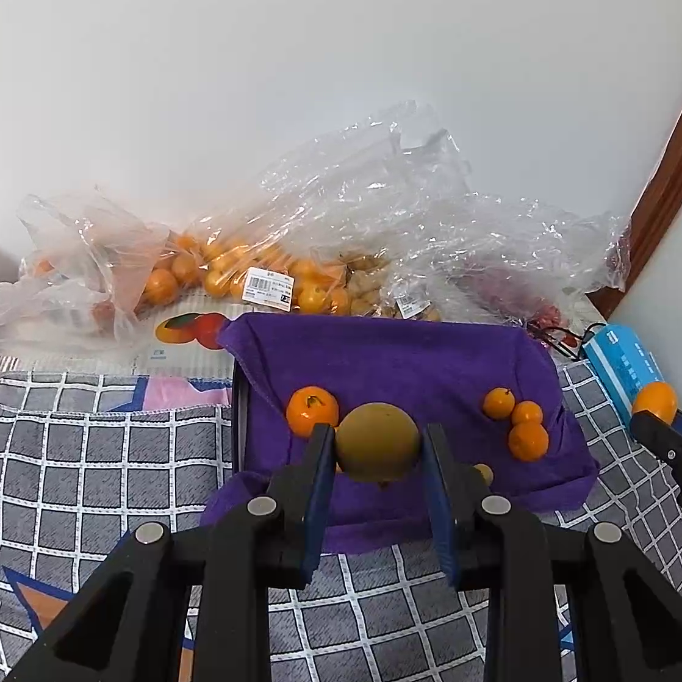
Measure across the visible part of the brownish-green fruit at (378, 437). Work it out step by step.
Real span ≈ 2.6 cm
Endpoints: (378, 402), (378, 483)
Span in pixels = 483 − 402 = 81 px
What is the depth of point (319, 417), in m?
0.284
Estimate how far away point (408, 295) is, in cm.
41.2
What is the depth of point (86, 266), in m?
0.211
